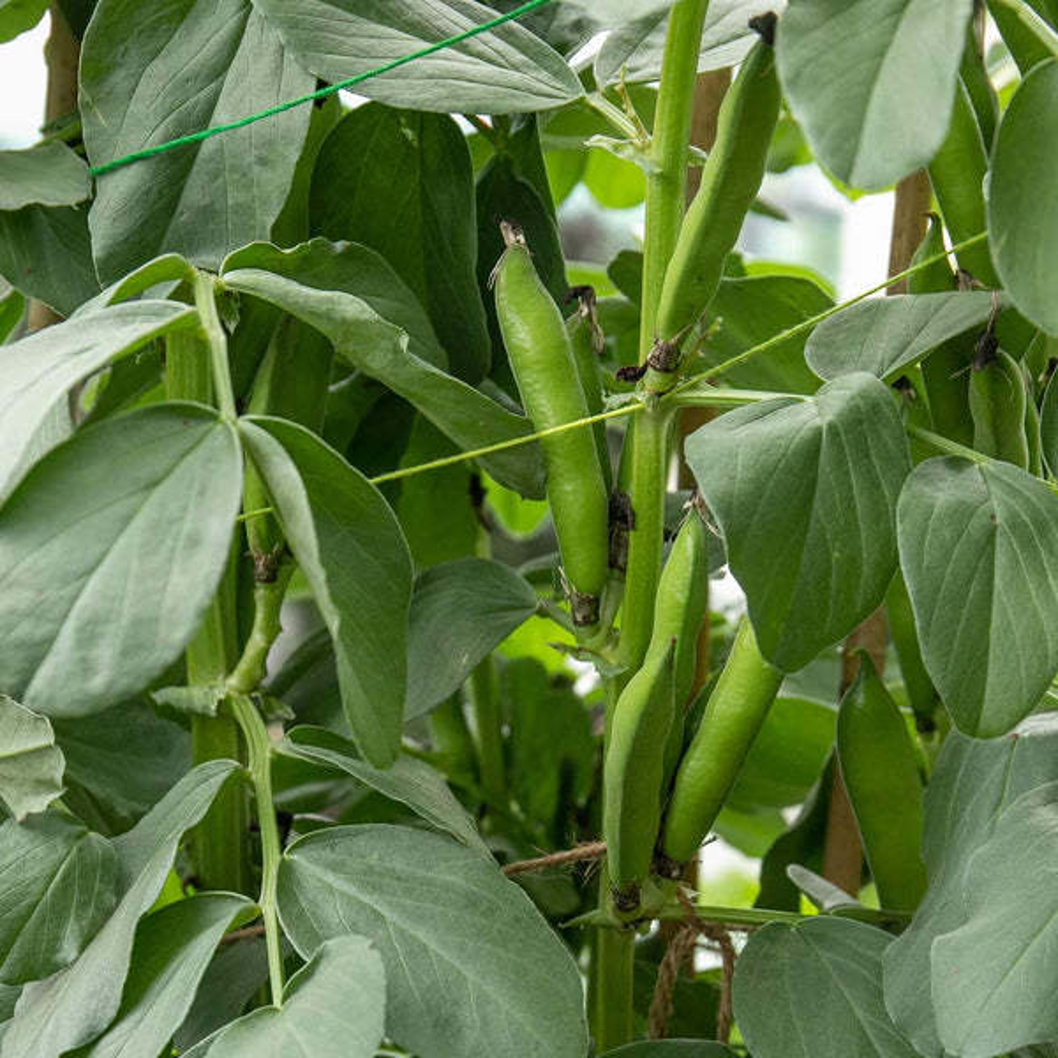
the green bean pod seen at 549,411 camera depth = 57 cm.
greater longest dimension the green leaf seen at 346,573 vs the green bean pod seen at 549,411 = The green bean pod.
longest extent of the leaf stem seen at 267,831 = 8 cm.
